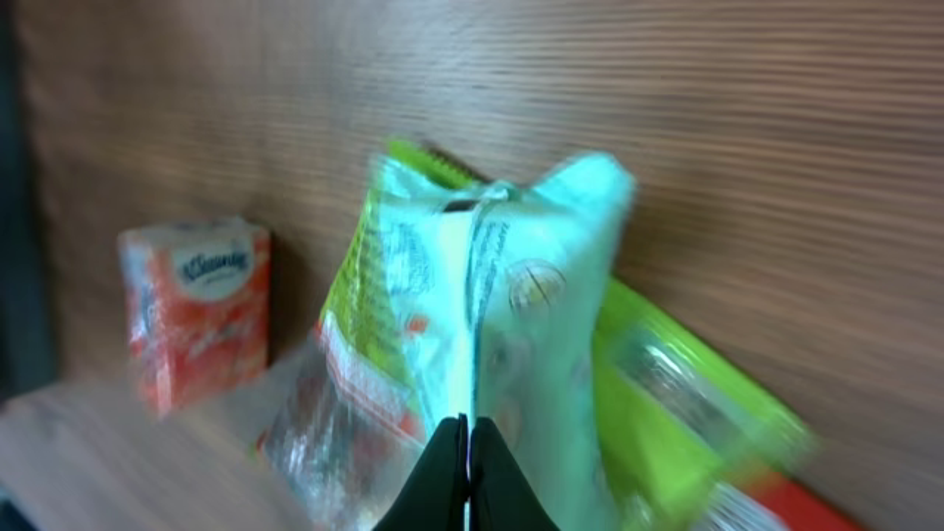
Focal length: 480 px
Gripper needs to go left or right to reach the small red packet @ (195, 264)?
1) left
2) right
1)
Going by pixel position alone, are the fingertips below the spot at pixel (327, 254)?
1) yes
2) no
1)
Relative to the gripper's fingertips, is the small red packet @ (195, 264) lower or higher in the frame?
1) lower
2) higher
2)
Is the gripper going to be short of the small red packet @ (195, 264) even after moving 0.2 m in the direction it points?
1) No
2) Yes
1)
